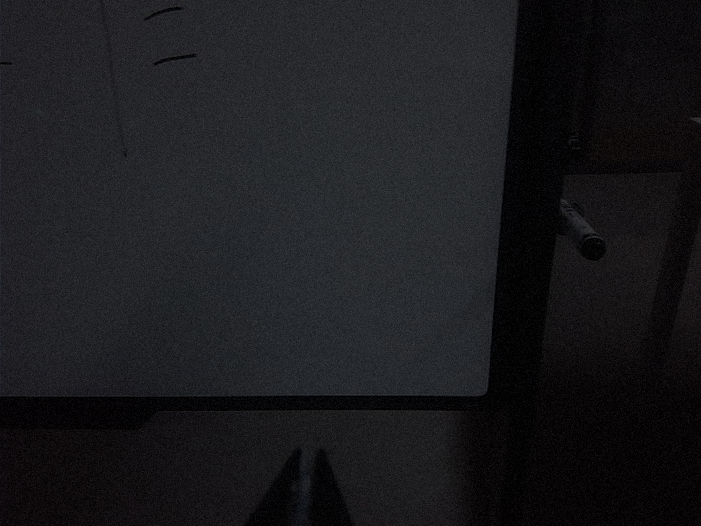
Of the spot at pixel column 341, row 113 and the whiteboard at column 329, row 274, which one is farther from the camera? the whiteboard at column 329, row 274
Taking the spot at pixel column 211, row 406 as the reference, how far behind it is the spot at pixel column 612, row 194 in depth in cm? about 216.1 centimetres
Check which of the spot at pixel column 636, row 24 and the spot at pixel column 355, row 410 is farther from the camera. the spot at pixel column 636, row 24
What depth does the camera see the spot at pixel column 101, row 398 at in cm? about 47.3 centimetres
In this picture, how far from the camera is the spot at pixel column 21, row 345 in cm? about 44.9 centimetres
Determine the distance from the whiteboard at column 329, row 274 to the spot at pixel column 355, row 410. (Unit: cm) about 14.6 centimetres
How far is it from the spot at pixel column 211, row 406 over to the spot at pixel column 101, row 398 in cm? about 10.4 centimetres
